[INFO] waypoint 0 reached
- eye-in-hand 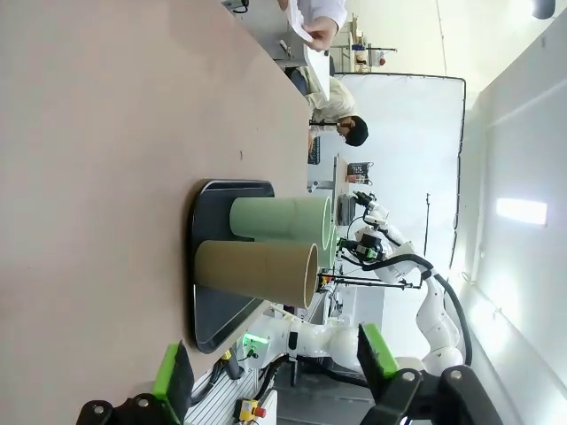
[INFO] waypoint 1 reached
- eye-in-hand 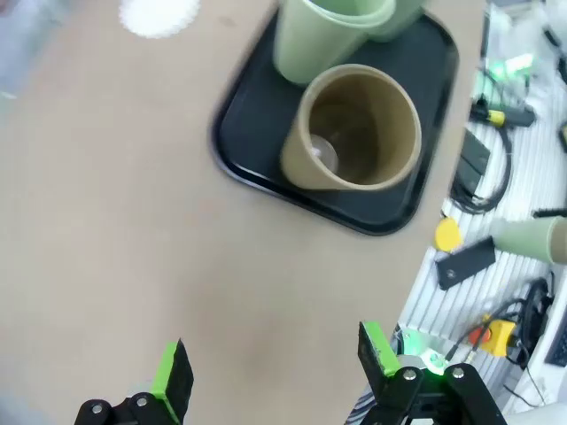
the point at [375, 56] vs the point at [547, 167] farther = point at [547, 167]
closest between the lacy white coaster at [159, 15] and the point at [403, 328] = lacy white coaster at [159, 15]
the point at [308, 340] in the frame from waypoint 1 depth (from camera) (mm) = 367
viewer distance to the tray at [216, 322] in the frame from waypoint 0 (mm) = 496
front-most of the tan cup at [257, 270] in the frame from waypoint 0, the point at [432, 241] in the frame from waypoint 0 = tan cup at [257, 270] in the frame from waypoint 0
